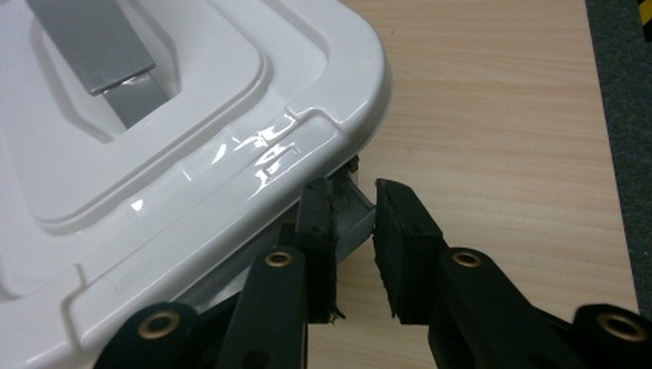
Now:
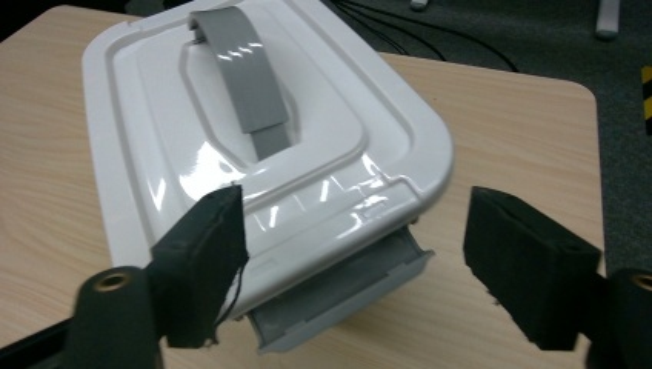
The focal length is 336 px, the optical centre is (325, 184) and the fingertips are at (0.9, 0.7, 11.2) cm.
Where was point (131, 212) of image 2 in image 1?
out of view
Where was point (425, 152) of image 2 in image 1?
[345, 69]
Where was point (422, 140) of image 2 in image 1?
[339, 53]
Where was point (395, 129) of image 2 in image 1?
[306, 47]
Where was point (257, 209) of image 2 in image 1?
[132, 193]
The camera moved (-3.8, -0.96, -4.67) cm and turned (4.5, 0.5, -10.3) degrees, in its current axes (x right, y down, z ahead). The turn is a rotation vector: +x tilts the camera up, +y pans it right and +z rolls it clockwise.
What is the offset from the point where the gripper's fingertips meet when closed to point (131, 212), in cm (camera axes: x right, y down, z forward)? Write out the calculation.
Match in image 1: out of view, so can't triangulate
Depth by eye ≈ 16.7 cm
Right of the camera = (x - centre x) · depth / focal length = (131 - 325) · 16.7 / 336 = -9.6 cm
Down from the camera = (y - centre y) · depth / focal length = (212 - 184) · 16.7 / 336 = 1.4 cm
Offset = (right, down, depth) - fingertips = (-9.6, 1.4, 16.7) - (0.9, 0.7, 11.2) = (-10.5, 0.7, 5.5) cm
Would closing now pinch that exact spot? no
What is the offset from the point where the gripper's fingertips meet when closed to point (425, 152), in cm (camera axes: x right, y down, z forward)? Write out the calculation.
Match in image 1: (345, 69)
Lens distortion: small
Corrected for the turn = (345, 69) rotated by (-4.5, -0.5, 10.3) degrees = (359, 103)
Shift in x = 359 - 425 = -66 px
Pixels from centre = 359 - 325 = 34 px
Depth = (focal length · move right - pixels from centre · move ahead) / shift = (336 · (-3.8) - 34 · (-4.67)) / (-66) = (-1276.8 - (-158.78)) / (-66) = -1118.02 / (-66) = 16.9 cm
Right of the camera = (x - centre x) · depth / focal length = (425 - 325) · 16.9 / 336 = 5.0 cm
Down from the camera = (y - centre y) · depth / focal length = (152 - 184) · 16.9 / 336 = -1.6 cm
Offset = (right, down, depth) - fingertips = (5.0, -1.6, 16.9) - (0.9, 0.7, 11.2) = (4.1, -2.3, 5.7) cm
Would closing now pinch that exact spot? no
